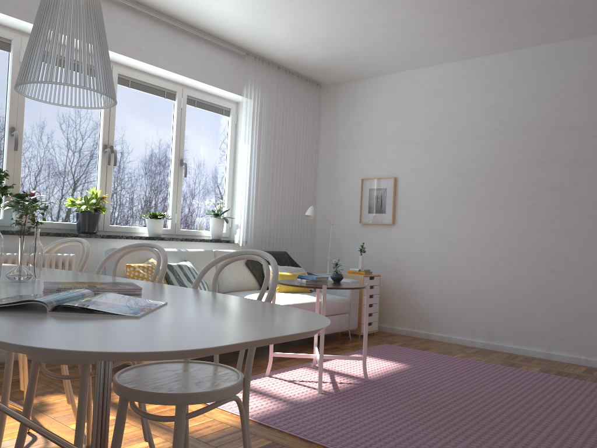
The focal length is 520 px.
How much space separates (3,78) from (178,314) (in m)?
3.54

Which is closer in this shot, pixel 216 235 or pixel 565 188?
pixel 565 188

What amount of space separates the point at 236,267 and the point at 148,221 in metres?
0.90

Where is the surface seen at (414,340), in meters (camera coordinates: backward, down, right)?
(-5.32, 1.10, 1.20)

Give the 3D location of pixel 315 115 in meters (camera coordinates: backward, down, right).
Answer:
(-6.24, -1.42, 0.20)

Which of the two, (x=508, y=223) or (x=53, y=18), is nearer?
(x=53, y=18)

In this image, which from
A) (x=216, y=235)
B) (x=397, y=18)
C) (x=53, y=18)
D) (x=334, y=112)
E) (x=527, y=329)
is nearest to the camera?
(x=53, y=18)

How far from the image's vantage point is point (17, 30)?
3.90 meters

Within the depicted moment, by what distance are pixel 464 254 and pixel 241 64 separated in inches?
119

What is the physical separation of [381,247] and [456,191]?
3.45 ft

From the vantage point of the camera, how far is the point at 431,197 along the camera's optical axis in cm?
548

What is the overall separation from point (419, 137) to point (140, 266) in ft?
10.9

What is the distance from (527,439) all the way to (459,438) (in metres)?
0.36

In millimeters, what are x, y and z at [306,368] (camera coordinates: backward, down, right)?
(-3851, 1012, 59)

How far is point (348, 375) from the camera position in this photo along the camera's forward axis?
3711mm

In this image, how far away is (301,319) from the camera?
4.03 feet

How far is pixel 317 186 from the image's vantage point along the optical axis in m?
6.45

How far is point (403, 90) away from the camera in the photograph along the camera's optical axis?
5.75 m

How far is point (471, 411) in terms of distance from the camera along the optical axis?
3028 millimetres

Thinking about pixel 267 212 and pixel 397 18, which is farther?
pixel 267 212

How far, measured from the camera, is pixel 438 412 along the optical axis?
9.81 feet

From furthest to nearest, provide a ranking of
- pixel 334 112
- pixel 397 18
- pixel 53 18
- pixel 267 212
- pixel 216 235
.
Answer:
pixel 334 112 > pixel 267 212 > pixel 216 235 > pixel 397 18 > pixel 53 18

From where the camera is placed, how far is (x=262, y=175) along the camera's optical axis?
560cm
